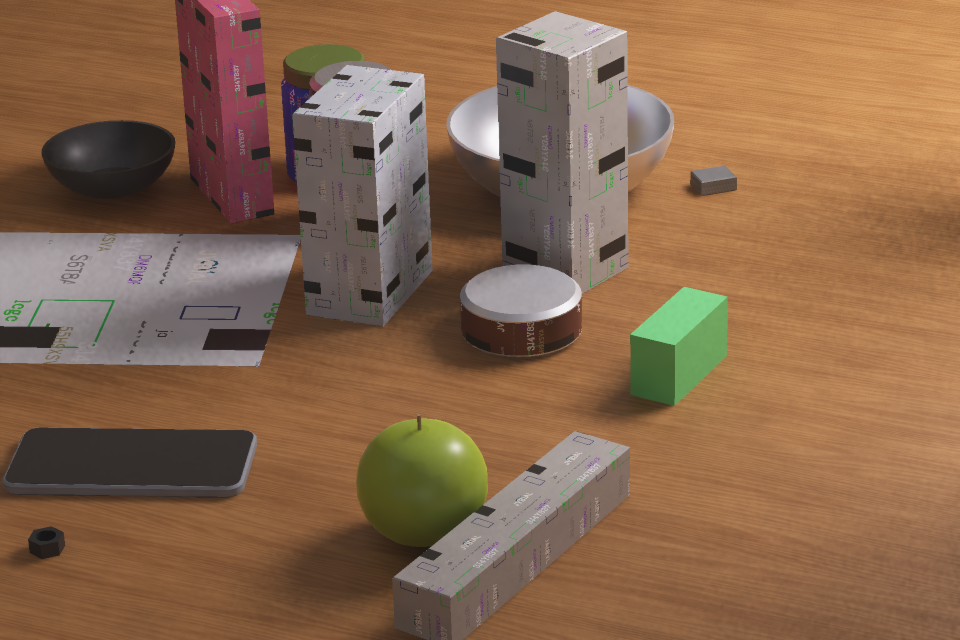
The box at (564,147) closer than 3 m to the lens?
Yep

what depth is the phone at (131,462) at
1.71 m

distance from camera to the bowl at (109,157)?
2.14 m

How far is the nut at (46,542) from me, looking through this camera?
1.62 m

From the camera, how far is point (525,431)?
1.75 m

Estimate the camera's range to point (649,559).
1.61 m

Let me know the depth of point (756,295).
1.91 m

